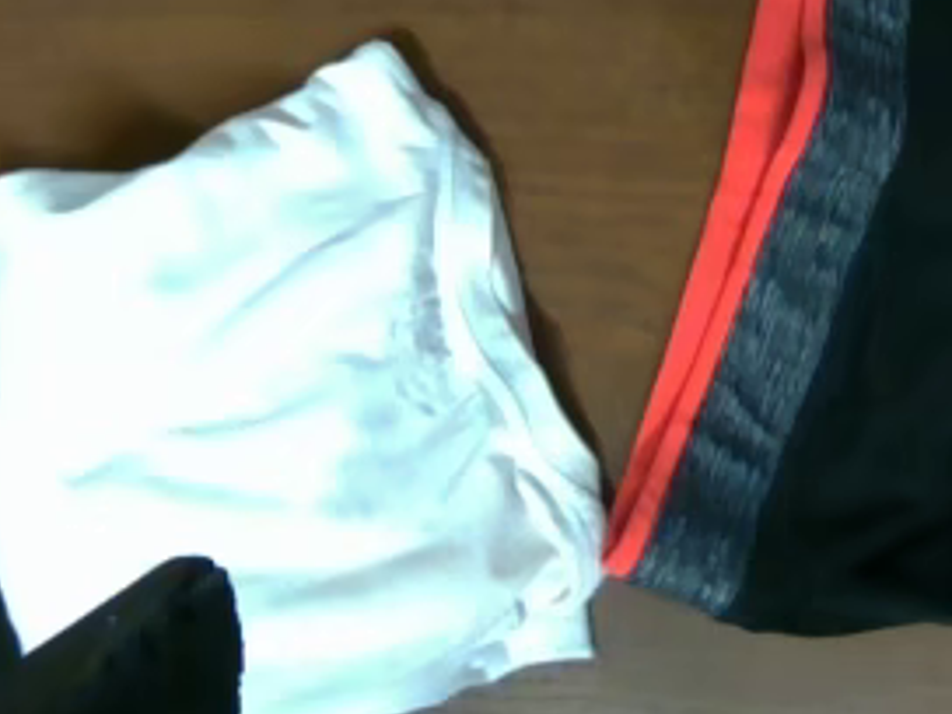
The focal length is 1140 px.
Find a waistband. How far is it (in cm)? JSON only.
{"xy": [813, 141], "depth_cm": 45.3}
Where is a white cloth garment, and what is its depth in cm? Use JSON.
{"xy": [271, 407], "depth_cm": 39.1}
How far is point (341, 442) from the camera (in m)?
0.392
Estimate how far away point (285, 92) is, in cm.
49.0
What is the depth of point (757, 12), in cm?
47.8
